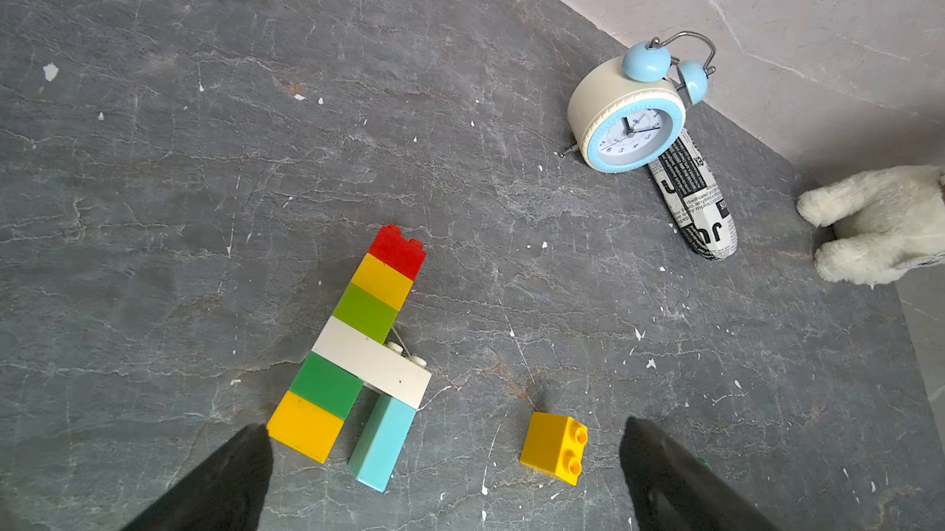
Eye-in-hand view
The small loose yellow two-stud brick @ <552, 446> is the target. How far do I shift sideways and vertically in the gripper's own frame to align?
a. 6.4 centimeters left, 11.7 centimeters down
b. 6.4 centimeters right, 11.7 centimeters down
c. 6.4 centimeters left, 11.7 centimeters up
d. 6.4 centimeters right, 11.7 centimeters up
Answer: b
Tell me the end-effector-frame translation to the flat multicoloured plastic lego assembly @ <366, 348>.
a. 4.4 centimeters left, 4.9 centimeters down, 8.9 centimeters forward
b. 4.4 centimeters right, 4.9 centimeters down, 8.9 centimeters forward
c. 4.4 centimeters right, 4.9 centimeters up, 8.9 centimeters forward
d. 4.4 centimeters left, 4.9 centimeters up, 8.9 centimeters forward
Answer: a
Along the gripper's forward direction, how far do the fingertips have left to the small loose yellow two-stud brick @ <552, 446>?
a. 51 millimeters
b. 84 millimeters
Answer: b
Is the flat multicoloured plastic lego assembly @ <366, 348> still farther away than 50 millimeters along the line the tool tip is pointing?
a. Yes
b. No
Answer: a
